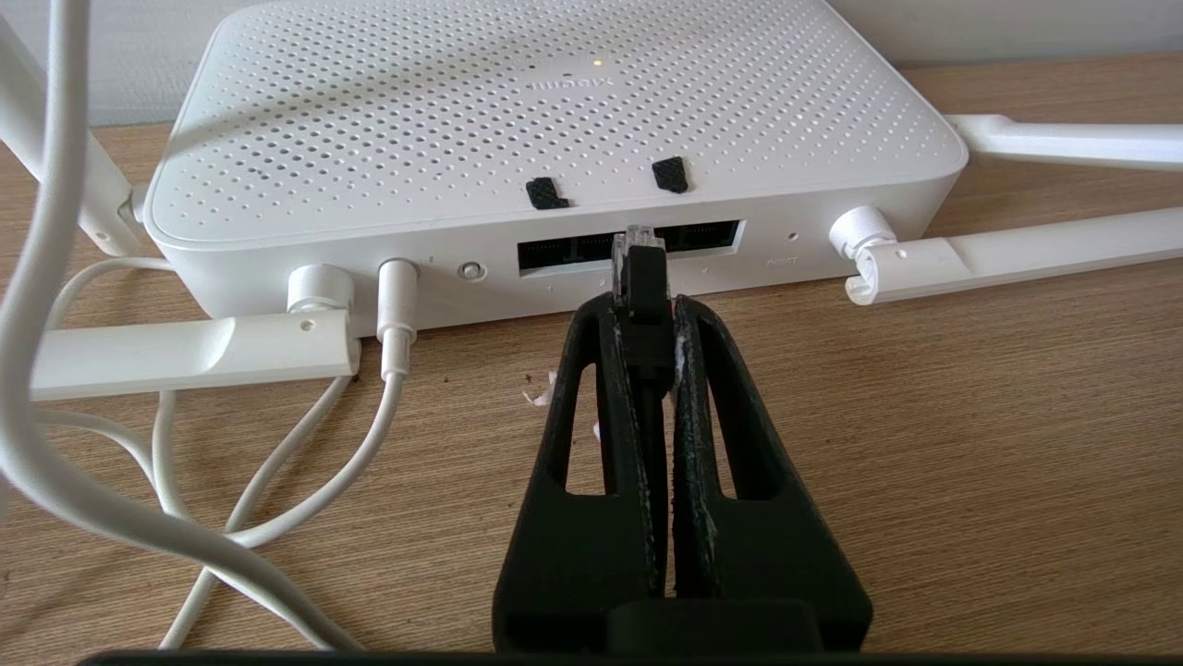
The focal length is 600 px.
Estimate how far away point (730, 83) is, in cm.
16.8
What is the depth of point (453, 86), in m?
0.161
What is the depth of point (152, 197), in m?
0.131
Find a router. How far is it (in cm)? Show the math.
Location: (555, 119)
Opposite edges: (159, 164), (965, 164)
Span in the image = 965 - 159 = 806 px
Real span: about 19.6 cm
Distance = focal length * real span / span in the image = 600 * 19.6 / 806 = 14.6 cm
